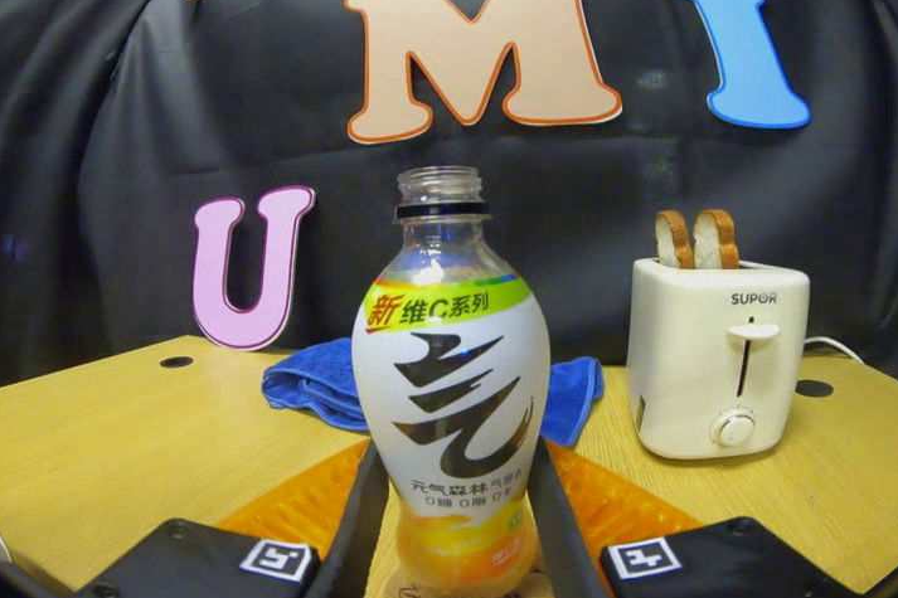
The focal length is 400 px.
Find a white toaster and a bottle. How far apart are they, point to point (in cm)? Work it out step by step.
White toaster: pixel (716, 319), depth ≈ 24.7 cm
Bottle: pixel (446, 341), depth ≈ 9.2 cm
Gap across the image ≈ 18.5 cm
Depth gap = 24.7 − 9.2 = 15.5 cm
Distance = √(gap across the image² + depth gap²) = √(18.5² + 15.5²) = 24.1 cm
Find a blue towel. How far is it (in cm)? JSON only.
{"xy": [306, 382], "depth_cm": 43.8}
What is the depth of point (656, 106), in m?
0.568
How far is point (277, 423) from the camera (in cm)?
38.2
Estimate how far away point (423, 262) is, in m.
0.104
